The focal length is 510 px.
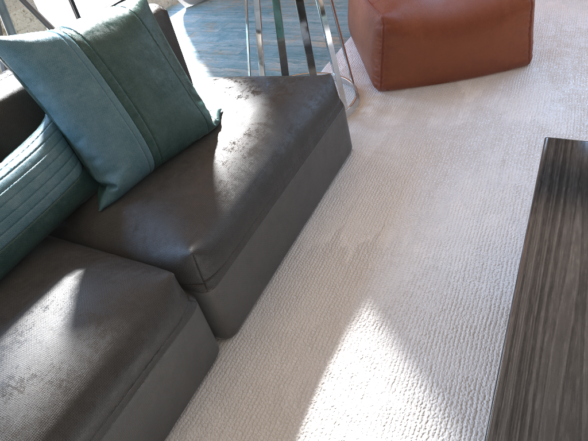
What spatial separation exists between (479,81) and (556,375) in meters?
1.78

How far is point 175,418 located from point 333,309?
20.8 inches

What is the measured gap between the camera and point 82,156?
4.64 feet

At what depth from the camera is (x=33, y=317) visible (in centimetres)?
115

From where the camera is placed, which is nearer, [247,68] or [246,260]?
[246,260]

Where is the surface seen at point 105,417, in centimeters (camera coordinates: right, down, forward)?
(-40, 42, 108)

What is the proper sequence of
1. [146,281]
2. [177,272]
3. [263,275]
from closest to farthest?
[146,281], [177,272], [263,275]

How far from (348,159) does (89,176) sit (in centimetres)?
103

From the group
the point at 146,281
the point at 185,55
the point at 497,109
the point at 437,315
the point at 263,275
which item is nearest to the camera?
the point at 146,281

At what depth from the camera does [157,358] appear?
1.20 m

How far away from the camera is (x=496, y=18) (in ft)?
7.42

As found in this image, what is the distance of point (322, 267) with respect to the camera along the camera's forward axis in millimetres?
1648

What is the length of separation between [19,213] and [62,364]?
0.43 m

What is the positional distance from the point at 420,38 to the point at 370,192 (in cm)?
86

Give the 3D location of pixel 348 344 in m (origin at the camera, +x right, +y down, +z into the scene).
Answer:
(0.15, 0.34, 1.41)

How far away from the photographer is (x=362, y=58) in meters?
2.59

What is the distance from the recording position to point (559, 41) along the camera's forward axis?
8.47 ft

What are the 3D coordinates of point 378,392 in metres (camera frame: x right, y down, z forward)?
(0.21, 0.44, 1.29)

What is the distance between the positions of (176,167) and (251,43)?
1922 mm

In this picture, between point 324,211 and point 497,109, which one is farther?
point 497,109

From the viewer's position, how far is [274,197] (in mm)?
1577

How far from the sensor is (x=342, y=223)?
5.90 feet

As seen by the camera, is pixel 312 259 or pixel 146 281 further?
pixel 312 259
